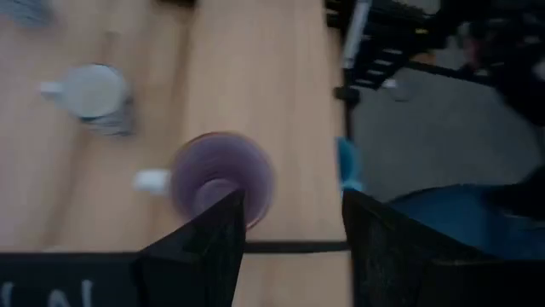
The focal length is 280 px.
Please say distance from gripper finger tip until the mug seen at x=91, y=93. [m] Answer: roughly 0.376 m
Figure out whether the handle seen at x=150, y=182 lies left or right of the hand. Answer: left
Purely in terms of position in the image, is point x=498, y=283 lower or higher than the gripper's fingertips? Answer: lower
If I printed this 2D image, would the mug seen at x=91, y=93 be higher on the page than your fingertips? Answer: yes
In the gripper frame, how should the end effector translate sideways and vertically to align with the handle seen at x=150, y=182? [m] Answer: left by 0.115 m, down by 0.044 m
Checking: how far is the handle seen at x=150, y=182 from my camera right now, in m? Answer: roughly 0.231 m
